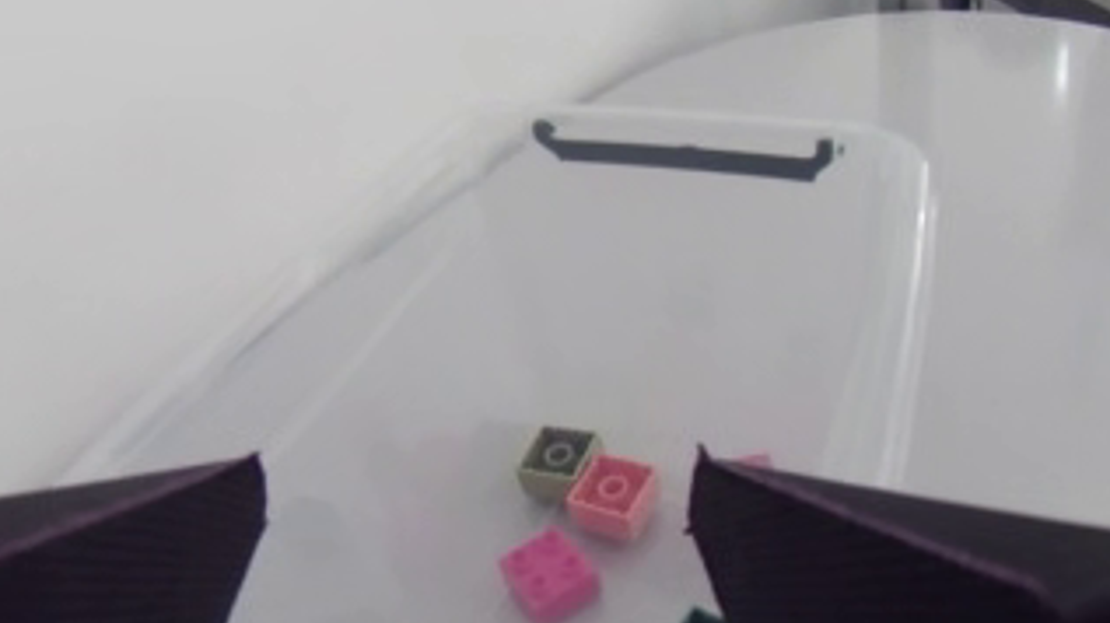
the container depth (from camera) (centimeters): 29
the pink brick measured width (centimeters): 4
